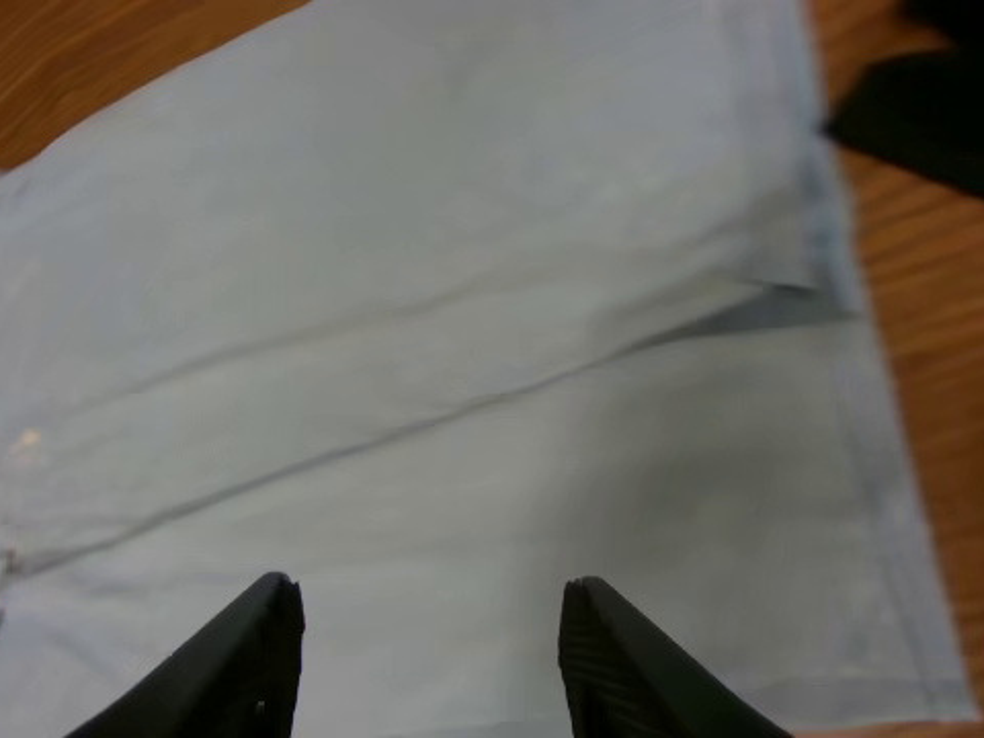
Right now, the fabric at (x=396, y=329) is 21 cm from the gripper tips.
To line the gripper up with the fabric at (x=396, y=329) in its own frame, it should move 2 cm to the left and 4 cm down.
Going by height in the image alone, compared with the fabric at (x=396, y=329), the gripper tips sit lower.
